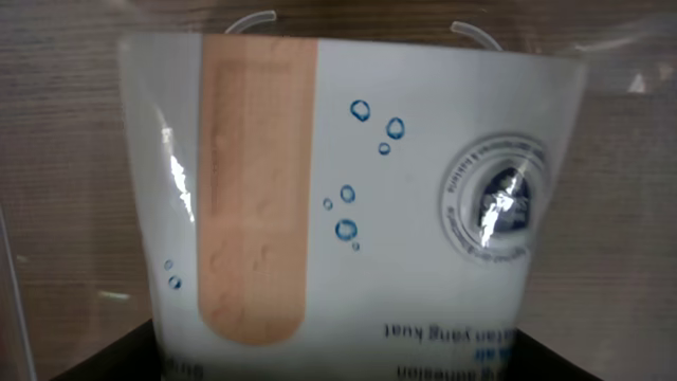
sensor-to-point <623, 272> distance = 13.0 centimetres
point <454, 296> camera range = 6.3 centimetres
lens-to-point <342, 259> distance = 6.3 centimetres
